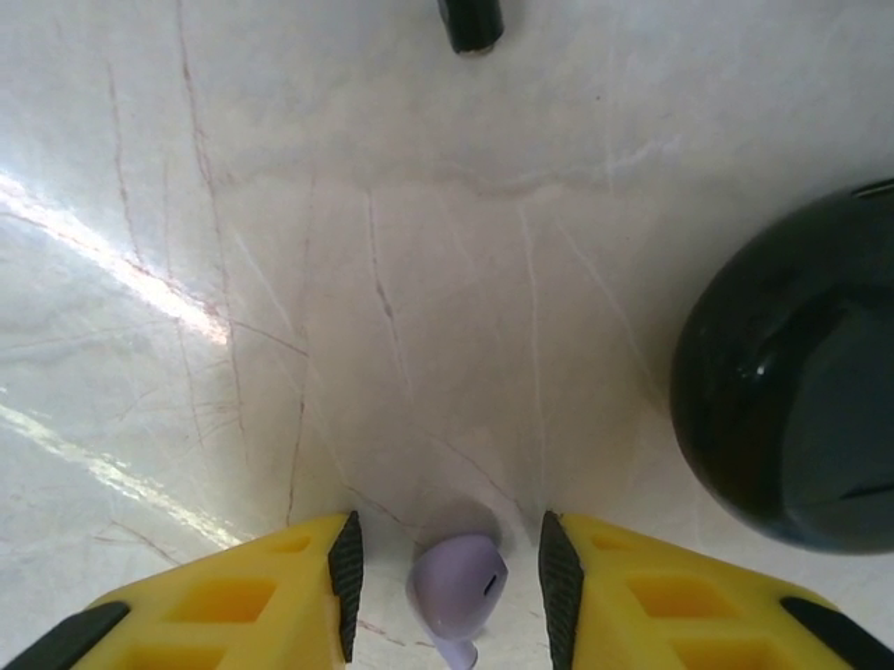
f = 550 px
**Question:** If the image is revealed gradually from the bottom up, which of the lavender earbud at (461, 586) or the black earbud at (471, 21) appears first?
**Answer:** The lavender earbud

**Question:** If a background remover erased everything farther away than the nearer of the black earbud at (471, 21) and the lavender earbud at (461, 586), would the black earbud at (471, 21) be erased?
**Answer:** No

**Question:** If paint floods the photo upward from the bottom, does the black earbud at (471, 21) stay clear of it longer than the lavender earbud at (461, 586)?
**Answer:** Yes

